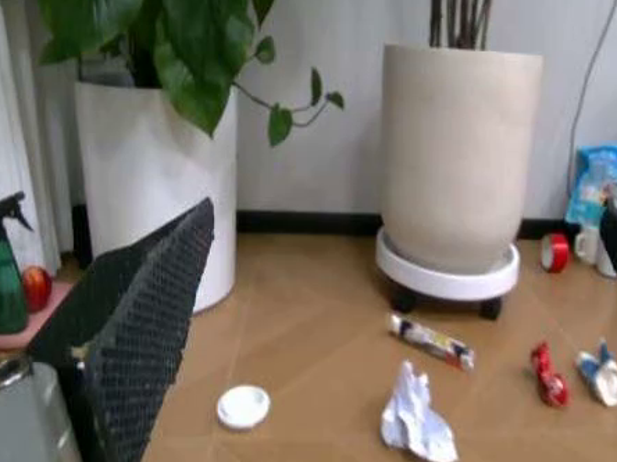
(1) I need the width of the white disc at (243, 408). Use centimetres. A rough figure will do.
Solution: 10 cm.
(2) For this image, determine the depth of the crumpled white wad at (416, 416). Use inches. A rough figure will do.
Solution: 31 in.
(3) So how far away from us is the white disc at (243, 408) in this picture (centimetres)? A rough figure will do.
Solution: 82 cm.
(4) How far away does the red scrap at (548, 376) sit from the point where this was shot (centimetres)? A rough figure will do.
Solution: 91 cm.
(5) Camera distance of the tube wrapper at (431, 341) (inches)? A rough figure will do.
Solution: 40 in.
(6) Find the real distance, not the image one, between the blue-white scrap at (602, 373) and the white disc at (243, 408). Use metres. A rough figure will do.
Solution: 0.72 m.
